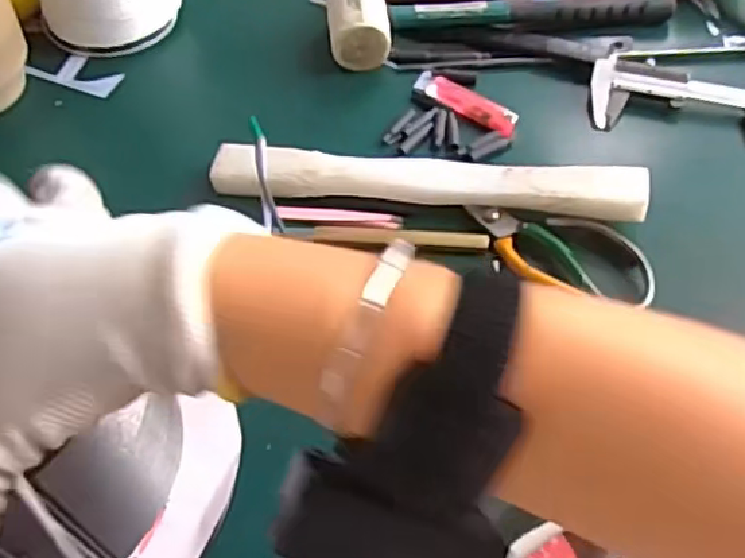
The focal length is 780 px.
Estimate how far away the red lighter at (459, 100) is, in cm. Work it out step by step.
Edge pixels: (416, 79), (514, 129)
True span ≈ 8.5 cm
Span in pixels = √((514 − 416)² + (129 − 79)²) = 110 px
Distance = focal length × true span / span in pixels = 780 × 8.5 / 110 = 60.3 cm
